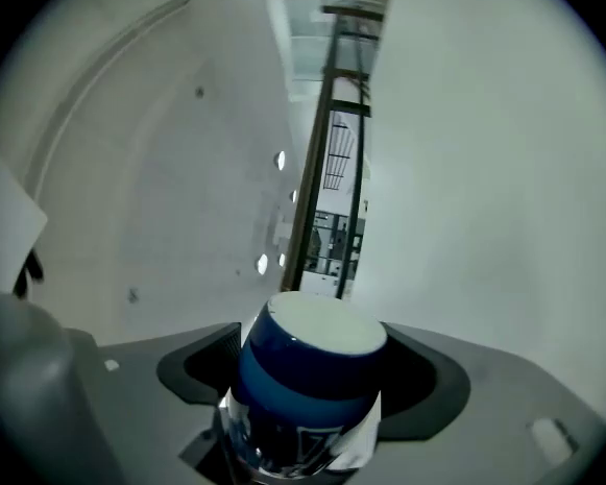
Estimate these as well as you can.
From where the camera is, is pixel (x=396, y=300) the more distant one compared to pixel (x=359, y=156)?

no

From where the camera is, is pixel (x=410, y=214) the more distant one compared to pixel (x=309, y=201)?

no

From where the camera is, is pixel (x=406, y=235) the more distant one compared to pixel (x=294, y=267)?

no

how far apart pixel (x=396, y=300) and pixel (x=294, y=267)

That's roughly 16.3 inches.

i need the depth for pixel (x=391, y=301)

Its depth is about 10.2 inches.

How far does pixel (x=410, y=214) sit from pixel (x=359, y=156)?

21.2 inches

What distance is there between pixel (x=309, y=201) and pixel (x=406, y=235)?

approx 17.0 inches

